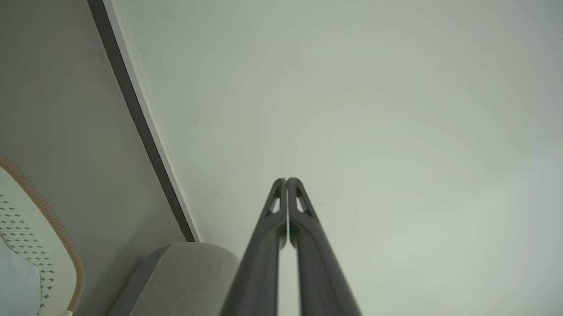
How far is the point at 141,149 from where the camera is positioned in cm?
69.8

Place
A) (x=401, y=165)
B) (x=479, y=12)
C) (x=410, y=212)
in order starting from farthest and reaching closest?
(x=410, y=212), (x=401, y=165), (x=479, y=12)

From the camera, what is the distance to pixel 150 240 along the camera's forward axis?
2.412ft

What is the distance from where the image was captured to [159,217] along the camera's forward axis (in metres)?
0.789

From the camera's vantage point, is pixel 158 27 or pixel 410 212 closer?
pixel 158 27

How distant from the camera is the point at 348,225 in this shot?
0.856 metres

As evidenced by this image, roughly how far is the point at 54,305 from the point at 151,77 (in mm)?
547

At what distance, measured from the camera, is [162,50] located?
1.786 feet

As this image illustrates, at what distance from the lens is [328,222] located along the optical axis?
0.850 metres

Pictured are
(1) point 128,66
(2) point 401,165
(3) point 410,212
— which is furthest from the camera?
(3) point 410,212

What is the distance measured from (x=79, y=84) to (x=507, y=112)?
112.7cm

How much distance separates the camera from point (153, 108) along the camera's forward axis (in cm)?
63.4

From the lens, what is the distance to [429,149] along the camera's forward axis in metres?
0.658

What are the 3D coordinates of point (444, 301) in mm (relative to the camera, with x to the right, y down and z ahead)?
(910, 748, 1139)

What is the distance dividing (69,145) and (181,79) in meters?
0.306

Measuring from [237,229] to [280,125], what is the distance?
19.80 inches

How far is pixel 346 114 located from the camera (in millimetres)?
614

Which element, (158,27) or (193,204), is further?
(193,204)

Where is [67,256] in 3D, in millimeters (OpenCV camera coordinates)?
(-358, 149, 336)

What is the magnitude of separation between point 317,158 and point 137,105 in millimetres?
572

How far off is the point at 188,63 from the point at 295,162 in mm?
419

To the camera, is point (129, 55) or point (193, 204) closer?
point (129, 55)

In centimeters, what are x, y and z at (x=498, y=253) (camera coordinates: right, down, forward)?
(97.5, 39.0, 90.7)
